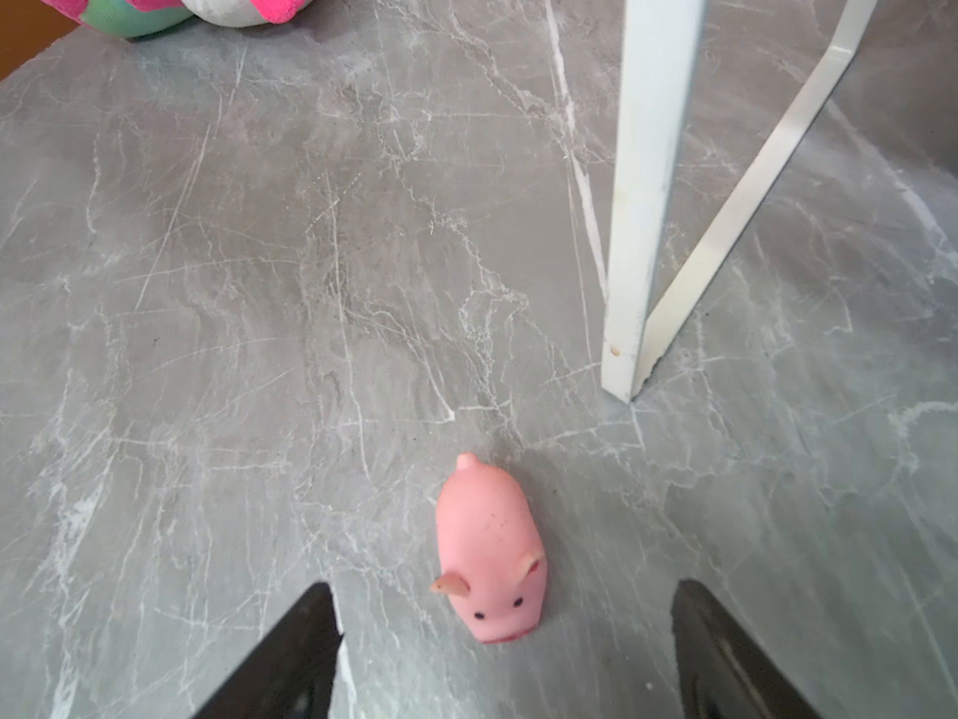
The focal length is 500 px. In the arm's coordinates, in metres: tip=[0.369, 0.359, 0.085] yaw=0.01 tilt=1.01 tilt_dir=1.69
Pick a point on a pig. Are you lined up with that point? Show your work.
Pig: pixel (487, 531)
Where the gripper would land, going straight down: (538, 620)
Offset right in the picture ≈ -0.013 m
Offset up in the picture ≈ 0.020 m
Picture right, in the arm's axes = (cos(yaw), sin(yaw)) = (cos(0.01), sin(0.01)) = (1.000, 0.010)
Picture up, in the arm's axes = (-sin(yaw), cos(yaw)) = (-0.010, 1.000)
Move = offset right × picture right + offset up × picture up = -0.013 × (1.000, 0.010) + 0.020 × (-0.010, 1.000) = (-0.013, 0.020) m
Target = tip + move = (0.369, 0.359) + (-0.013, 0.020) = (0.356, 0.379) m
Length of the move = √((-0.013)² + 0.020²) = 0.024 m
Lined up (within 0.02 m)? 0.024 ≥ 0.02, so no
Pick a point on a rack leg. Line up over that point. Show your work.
Rack leg: pixel (644, 201)
Where the gripper would land, going straight down: (538, 620)
Offset right in the picture ≈ 0.031 m
Offset up in the picture ≈ 0.066 m
Picture right, in the arm's axes = (cos(yaw), sin(yaw)) = (cos(0.01), sin(0.01)) = (1.000, 0.010)
Picture up, in the arm's axes = (-sin(yaw), cos(yaw)) = (-0.010, 1.000)
Move = offset right × picture right + offset up × picture up = 0.031 × (1.000, 0.010) + 0.066 × (-0.010, 1.000) = (0.030, 0.066) m
Target = tip + move = (0.369, 0.359) + (0.030, 0.066) = (0.399, 0.425) m
Length of the move = √(0.030² + 0.066²) = 0.072 m
Already lined up (within 0.02 m)? 0.072 ≥ 0.02, so no
